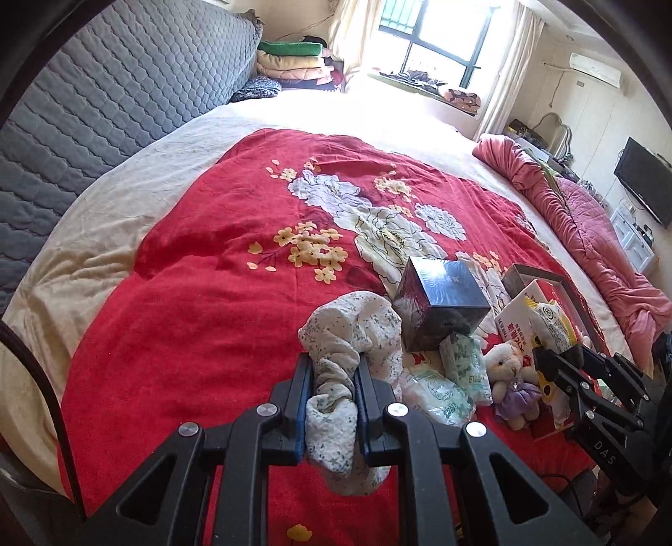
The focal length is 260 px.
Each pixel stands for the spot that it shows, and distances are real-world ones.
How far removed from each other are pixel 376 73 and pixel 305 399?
313.4 centimetres

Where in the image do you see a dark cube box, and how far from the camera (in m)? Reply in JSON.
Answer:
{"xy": [441, 307], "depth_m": 0.217}

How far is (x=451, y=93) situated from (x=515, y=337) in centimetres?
311.9

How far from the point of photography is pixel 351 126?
2.503 feet

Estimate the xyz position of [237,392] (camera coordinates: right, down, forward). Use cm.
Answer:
(-7.6, 7.9, 18.5)

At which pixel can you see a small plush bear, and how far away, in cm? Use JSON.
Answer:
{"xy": [515, 376], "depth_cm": 21.8}

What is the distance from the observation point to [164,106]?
46.9 cm

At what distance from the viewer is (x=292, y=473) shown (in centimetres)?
15.3

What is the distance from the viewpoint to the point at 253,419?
0.071m

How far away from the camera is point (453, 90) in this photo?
1.998m

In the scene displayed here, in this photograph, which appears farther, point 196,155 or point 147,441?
point 196,155

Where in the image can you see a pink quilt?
(588,235)

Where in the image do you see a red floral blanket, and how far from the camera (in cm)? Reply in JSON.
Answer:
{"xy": [202, 303], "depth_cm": 22.0}

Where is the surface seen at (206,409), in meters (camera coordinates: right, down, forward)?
(-0.099, 0.090, 0.169)

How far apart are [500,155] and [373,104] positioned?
0.830 metres

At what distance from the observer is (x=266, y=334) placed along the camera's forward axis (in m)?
0.221

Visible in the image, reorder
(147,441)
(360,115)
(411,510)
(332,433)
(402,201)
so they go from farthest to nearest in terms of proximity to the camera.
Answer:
(360,115) → (402,201) → (147,441) → (332,433) → (411,510)

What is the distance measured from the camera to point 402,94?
2.100 m

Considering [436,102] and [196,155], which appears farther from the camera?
[436,102]

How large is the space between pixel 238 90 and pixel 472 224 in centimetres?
124.8

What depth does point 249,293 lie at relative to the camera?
0.243 meters
